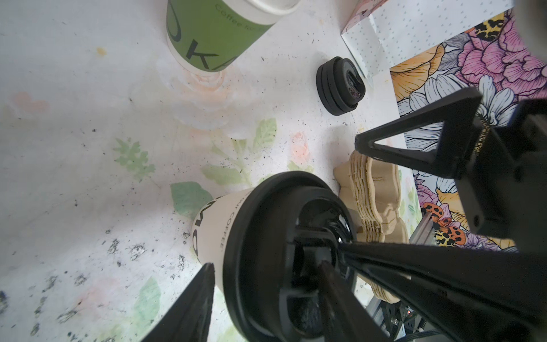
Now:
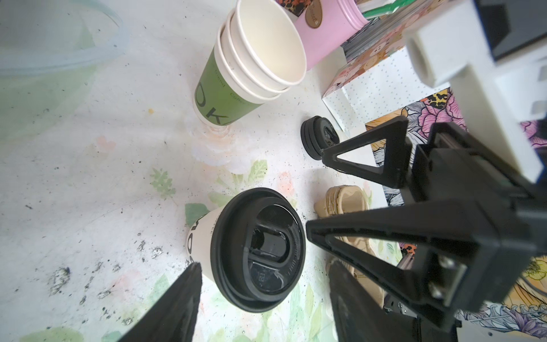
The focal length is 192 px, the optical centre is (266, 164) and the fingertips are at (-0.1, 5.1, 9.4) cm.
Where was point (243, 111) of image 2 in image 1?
[241, 43]
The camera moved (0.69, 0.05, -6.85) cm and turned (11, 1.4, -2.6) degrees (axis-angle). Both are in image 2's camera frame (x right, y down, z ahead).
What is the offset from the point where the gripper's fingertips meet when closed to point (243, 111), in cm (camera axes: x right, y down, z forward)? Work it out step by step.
In image 1: (241, 43)
Lens distortion: small, but non-square pixels can throw off triangulation
Estimated depth ≈ 23.0 cm
Right of the camera ≈ -2.8 cm
Down from the camera ≈ -6.0 cm
From the fingertips = (right, down, depth) − fingertips = (-2.8, -6.0, 23.0) − (-0.1, 5.1, 9.4) = (-2.7, -11.1, 13.6) cm
Is that point where the fingertips would close? no
